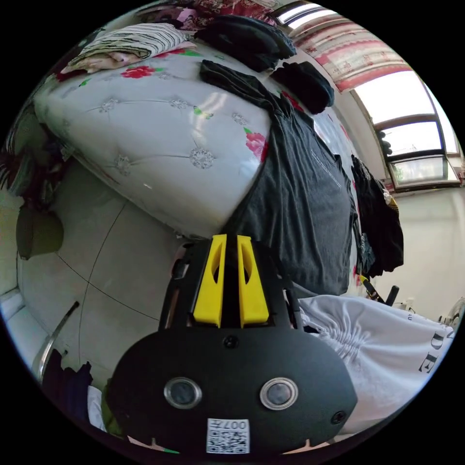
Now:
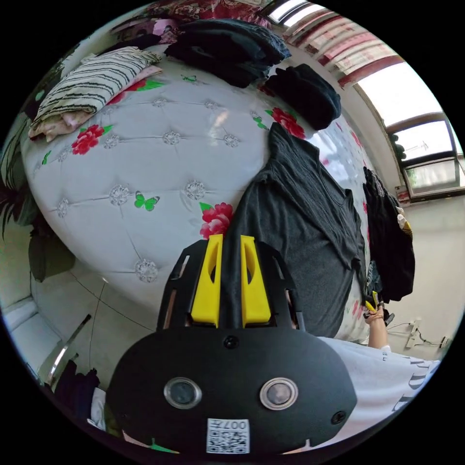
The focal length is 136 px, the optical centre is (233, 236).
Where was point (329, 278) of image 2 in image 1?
[335, 223]
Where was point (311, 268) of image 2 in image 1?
[322, 206]
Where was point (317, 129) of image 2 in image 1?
[314, 113]
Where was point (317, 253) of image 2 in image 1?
[325, 196]
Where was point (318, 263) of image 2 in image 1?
[327, 205]
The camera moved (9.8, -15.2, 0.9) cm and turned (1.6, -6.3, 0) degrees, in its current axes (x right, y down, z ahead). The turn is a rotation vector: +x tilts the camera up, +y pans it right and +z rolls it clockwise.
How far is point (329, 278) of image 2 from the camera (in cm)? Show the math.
In image 1: (335, 223)
Lens distortion: too large to triangulate
Depth by eye ≈ 32.4 cm
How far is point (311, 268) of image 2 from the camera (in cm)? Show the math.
In image 1: (322, 206)
Lens distortion: too large to triangulate
Depth by eye ≈ 29.3 cm
